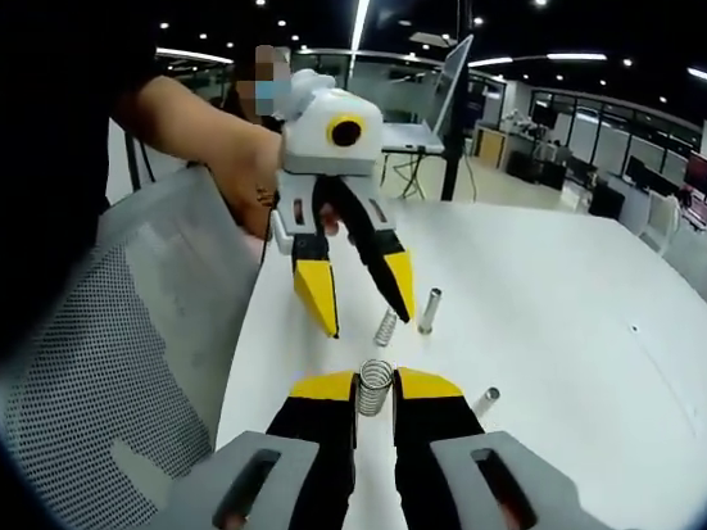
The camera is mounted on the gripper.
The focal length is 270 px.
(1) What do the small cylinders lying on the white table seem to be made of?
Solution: They seem to be made of shiny metal.
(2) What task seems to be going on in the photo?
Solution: Someone seems to be using hand-held grippers to pick up or assemble small parts on a table.
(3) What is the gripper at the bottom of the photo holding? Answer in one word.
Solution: Spring
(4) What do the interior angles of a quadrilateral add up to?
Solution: The interior angles of a quadrilateral add up to 360 degrees.
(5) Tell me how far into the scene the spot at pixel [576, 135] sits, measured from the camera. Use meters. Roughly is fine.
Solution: 3.7 m.
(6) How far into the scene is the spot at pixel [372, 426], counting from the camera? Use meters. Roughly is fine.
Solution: 0.2 m.
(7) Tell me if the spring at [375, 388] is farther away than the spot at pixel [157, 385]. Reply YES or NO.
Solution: NO.
